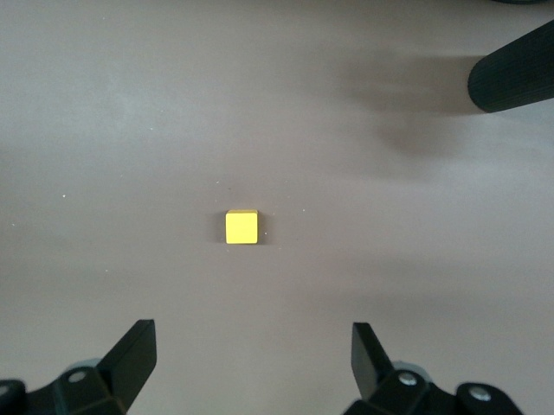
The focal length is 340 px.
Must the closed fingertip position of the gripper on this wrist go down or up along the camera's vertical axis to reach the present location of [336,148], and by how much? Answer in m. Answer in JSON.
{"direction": "up", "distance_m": 0.163}

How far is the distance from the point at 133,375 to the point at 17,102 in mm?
619

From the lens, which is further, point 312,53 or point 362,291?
point 362,291

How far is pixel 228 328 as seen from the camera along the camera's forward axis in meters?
0.61

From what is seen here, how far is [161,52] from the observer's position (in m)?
0.55

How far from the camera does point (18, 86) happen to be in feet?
1.80

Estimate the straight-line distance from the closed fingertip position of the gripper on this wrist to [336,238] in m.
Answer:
0.44

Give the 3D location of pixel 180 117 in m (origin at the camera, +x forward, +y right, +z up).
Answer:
(0.560, -0.166, 0.154)

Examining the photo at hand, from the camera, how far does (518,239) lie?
1.961 feet

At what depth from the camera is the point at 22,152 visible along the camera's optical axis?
563mm

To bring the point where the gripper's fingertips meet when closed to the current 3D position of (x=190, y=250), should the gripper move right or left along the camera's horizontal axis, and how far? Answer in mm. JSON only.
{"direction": "left", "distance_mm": 146}

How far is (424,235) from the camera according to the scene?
0.59 metres

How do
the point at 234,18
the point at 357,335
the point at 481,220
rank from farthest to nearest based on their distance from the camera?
the point at 481,220
the point at 234,18
the point at 357,335

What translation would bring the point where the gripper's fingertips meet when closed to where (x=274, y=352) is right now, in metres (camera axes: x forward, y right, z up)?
(0.454, 0.003, -0.206)

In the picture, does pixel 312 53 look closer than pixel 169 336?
Yes

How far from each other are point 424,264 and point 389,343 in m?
0.16

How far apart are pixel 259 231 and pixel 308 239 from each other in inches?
3.47

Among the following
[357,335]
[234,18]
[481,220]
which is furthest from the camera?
[481,220]

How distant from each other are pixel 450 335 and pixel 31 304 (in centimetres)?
76.8

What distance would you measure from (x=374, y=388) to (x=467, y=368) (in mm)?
654

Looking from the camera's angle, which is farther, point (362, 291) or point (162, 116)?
point (362, 291)

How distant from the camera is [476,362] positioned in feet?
2.06

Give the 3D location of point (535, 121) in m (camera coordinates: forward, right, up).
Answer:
(0.572, 0.442, 0.151)

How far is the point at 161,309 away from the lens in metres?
0.60

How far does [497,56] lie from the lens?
48.3 centimetres

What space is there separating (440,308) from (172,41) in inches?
25.98

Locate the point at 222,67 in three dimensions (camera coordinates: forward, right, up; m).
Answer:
(0.551, -0.093, 0.235)
